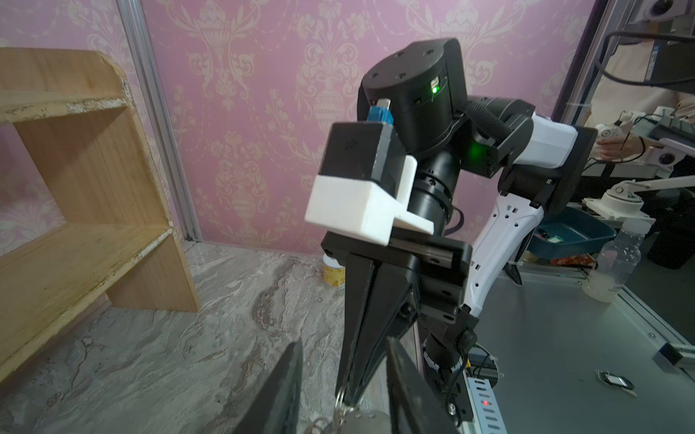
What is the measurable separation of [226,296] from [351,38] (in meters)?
0.643

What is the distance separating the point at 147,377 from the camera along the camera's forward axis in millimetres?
441

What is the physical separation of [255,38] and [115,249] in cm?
50.3

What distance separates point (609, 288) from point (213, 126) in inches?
43.62

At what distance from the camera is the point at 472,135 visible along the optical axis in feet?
0.672

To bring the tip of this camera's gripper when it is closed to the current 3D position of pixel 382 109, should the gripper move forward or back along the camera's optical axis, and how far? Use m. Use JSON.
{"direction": "forward", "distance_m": 0.039}

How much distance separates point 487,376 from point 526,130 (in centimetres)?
44.1

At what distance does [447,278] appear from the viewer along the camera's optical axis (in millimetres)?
160

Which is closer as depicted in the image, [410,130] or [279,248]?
[410,130]

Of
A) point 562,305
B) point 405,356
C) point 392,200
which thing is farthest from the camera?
point 562,305

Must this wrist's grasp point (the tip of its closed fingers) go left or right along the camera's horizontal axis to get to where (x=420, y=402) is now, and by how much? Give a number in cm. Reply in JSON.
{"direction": "right", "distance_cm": 2.1}

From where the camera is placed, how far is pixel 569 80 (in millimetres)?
512

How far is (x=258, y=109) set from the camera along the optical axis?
64.5cm

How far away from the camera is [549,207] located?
0.382m

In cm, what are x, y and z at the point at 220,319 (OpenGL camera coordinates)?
(-27.9, -22.5, -54.7)

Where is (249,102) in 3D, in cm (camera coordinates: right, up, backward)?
(-24.9, 27.2, -64.1)

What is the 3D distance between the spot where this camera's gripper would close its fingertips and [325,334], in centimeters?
47.5

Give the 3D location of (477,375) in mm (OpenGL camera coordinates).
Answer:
(249, -286, -457)

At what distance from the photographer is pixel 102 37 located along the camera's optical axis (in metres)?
0.534

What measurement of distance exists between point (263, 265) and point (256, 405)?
0.681 meters

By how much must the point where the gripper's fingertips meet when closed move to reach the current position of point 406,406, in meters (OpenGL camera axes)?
(0.018, 0.001, 0.027)

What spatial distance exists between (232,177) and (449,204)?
2.305ft

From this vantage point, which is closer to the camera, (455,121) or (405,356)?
(405,356)

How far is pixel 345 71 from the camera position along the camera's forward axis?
57.8 centimetres

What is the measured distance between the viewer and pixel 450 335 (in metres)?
0.393

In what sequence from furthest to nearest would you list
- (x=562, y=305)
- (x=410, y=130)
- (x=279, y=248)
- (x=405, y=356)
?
(x=279, y=248) → (x=562, y=305) → (x=410, y=130) → (x=405, y=356)
